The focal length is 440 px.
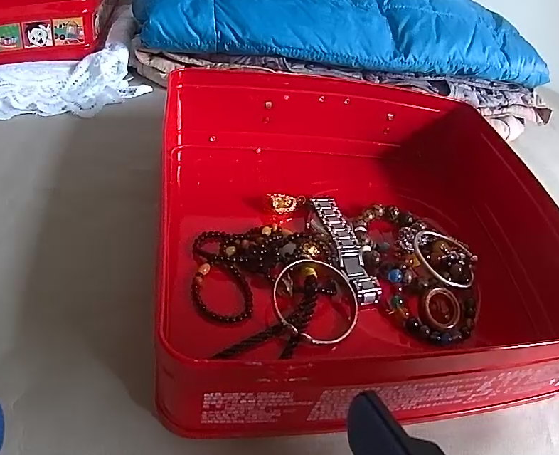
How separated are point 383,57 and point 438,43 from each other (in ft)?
0.222

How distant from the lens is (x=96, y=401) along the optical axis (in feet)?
0.570

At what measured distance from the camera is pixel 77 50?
1.314 ft

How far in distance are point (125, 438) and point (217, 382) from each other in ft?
0.213

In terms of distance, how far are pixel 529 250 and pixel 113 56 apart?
38.5 centimetres

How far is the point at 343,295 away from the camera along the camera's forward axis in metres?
0.248

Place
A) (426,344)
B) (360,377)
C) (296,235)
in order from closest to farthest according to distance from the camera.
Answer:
(360,377)
(426,344)
(296,235)

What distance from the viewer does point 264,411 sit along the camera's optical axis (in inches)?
6.26

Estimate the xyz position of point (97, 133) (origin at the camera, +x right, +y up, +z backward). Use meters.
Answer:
(-0.147, 0.081, -0.334)

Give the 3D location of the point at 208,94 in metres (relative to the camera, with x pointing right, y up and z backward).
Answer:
(-0.048, 0.097, -0.305)

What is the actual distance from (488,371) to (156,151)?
0.888ft

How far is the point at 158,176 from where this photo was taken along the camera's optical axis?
301 mm

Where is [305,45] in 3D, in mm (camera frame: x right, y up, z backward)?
(31, 170, -389)

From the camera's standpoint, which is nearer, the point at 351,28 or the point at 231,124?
the point at 231,124

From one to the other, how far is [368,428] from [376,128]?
0.290m

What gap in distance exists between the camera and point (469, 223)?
1.085 ft

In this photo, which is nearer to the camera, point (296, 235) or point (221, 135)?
point (296, 235)

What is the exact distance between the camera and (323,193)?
0.320m

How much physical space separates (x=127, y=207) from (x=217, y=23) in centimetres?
21.0

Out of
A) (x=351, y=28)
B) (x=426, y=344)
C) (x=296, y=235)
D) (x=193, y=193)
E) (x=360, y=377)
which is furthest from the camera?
(x=351, y=28)

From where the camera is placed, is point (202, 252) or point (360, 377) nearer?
point (360, 377)

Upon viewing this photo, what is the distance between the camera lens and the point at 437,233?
0.288 meters

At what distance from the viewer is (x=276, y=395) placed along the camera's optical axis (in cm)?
15.0
